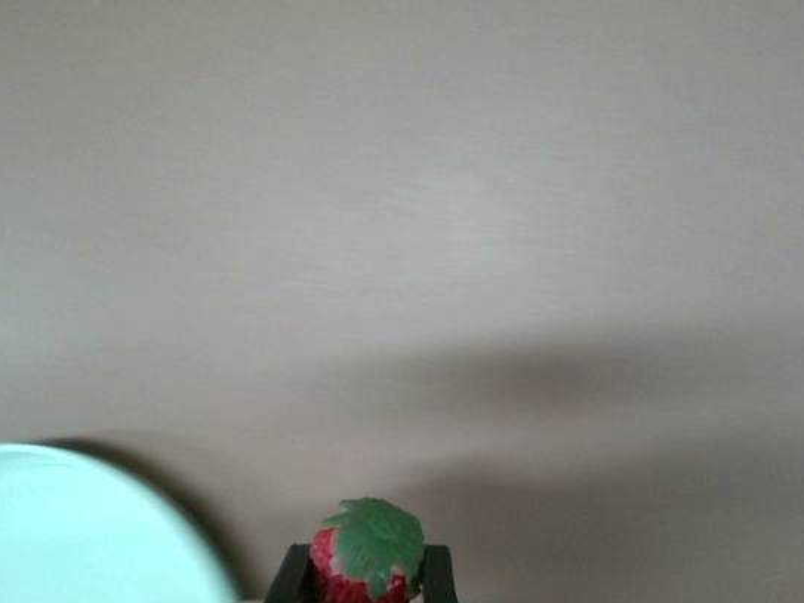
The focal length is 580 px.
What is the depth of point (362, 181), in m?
0.236
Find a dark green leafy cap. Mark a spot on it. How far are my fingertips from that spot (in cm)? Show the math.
Where the fingertips would meet: at (366, 579), depth ≈ 16.4 cm
Dark green leafy cap: at (379, 537), depth ≈ 14.6 cm
Ahead = object depth - fingertip depth = 14.6 - 16.4 = -1.8 cm
Right of the fingertips ≈ 0.4 cm
Down from the fingertips ≈ -1.8 cm
Straight-line distance = sqrt(ahead^2 + right^2 + down^2) = sqrt((-1.8)^2 + 0.4^2 + (-1.8)^2) = 2.6 cm
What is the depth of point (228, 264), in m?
0.248
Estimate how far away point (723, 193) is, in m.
0.217
